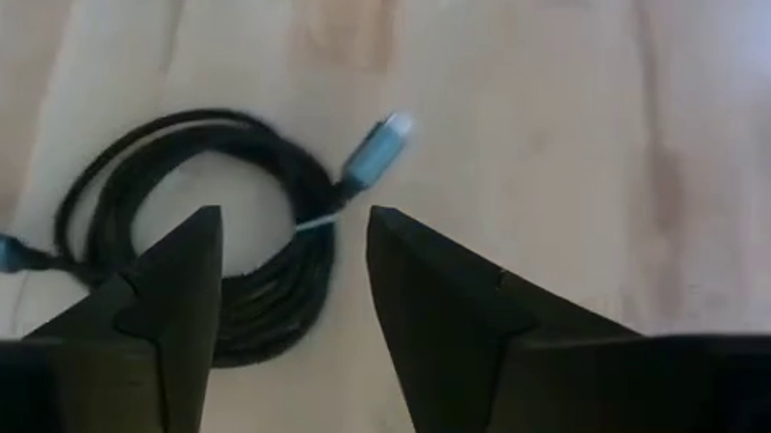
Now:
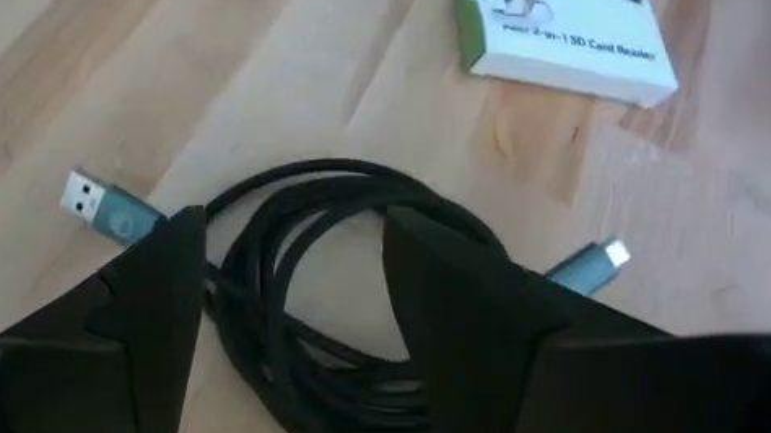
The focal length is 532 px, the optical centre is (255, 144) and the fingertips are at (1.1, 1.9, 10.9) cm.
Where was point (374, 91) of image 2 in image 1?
[186, 32]
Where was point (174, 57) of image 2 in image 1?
out of view
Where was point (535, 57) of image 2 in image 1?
out of view
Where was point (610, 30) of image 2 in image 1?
out of view
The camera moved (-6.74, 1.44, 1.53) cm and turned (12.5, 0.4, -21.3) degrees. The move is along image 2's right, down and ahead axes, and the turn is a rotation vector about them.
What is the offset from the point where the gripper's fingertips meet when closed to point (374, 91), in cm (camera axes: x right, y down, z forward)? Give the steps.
Same point in image 1: (186, 32)
Lens distortion: small
With the camera's turn undone = (186, 32) rotated by (-12.5, -0.4, 21.3) degrees = (207, 130)
Disparity in x = 207 - 374 = -167 px
Pixels from centre = 207 - 255 = -48 px
Depth = (focal length · move right - pixels from centre · move ahead) / disparity = (532 · (-6.74) - (-48) · 1.53) / (-167) = (-3585.68 - (-73.44)) / (-167) = -3512.24 / (-167) = 21.0 cm
Right of the camera = (x - centre x) · depth / focal length = (374 - 255) · 21.0 / 532 = 4.7 cm
Down from the camera = (y - centre y) · depth / focal length = (91 - 144) · 21.0 / 532 = -2.1 cm
From the fingertips = (right, down, depth) - fingertips = (4.7, -2.1, 21.0) - (1.1, 1.9, 10.9) = (3.6, -4.0, 10.1) cm
Would closing now pinch that exact spot? no
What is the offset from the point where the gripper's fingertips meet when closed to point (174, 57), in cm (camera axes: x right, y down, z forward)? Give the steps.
Same point in image 1: out of view, so can't triangulate
Estimated depth ≈ 20.2 cm
Right of the camera = (x - centre x) · depth / focal length = (174 - 255) · 20.2 / 532 = -3.1 cm
Down from the camera = (y - centre y) · depth / focal length = (57 - 144) · 20.2 / 532 = -3.3 cm
From the fingertips = (right, down, depth) - fingertips = (-3.1, -3.3, 20.2) - (1.1, 1.9, 10.9) = (-4.2, -5.2, 9.3) cm
Would closing now pinch that exact spot? no
